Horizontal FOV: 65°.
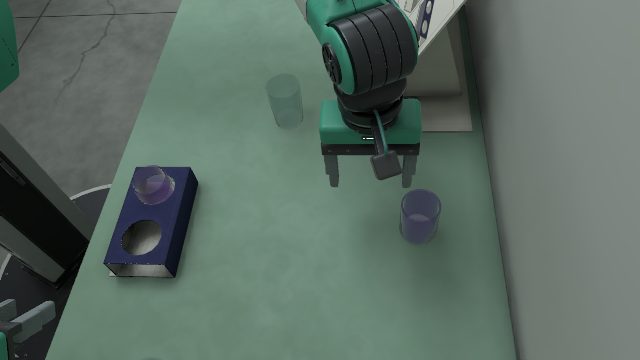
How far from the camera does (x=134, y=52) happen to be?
2305 mm

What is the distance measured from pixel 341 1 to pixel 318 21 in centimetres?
2.8

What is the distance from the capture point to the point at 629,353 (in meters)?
0.35

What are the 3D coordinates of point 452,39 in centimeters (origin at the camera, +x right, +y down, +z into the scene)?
(25.6, -27.1, 96.3)

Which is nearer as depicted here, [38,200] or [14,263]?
[38,200]

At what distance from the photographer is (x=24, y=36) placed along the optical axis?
2456 millimetres

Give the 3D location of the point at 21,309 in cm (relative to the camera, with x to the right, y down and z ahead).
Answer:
(-78.0, 33.8, 130.3)

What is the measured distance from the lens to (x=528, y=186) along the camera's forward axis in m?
0.60

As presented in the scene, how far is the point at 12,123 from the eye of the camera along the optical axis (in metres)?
2.11

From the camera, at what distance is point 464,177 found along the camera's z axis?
0.78m

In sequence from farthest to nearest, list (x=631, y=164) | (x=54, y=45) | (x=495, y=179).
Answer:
(x=54, y=45) → (x=495, y=179) → (x=631, y=164)

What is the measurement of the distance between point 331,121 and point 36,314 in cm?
38.1

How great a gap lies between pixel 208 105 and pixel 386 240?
1.399 ft

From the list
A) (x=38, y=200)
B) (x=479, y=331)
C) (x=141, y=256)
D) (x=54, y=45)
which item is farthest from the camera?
(x=54, y=45)

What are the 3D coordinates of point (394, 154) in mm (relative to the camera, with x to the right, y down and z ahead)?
(70, -24, 467)

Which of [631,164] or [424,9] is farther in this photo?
[424,9]

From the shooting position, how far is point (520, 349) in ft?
2.05

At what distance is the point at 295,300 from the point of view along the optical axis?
0.69 metres

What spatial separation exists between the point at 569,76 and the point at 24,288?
1400 mm

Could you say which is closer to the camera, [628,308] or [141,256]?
[628,308]

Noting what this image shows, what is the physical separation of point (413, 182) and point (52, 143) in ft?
5.73

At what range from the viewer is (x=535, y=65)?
0.57m

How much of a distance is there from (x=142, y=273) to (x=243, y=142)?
0.27 m
